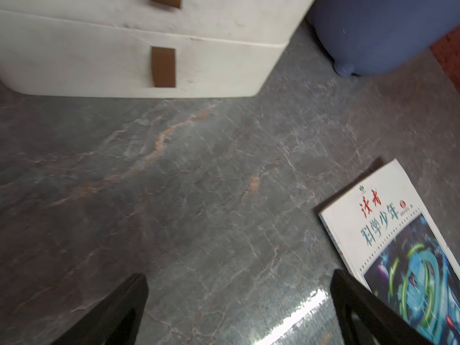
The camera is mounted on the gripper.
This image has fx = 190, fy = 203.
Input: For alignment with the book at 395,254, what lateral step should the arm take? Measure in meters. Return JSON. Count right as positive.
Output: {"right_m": 0.218}
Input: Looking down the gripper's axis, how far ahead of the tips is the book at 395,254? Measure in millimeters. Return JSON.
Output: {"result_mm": 129}
